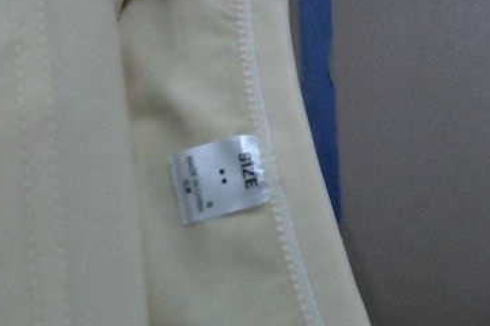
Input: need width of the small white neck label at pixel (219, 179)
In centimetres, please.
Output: 2.5
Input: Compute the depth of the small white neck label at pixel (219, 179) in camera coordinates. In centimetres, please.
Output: 17.2
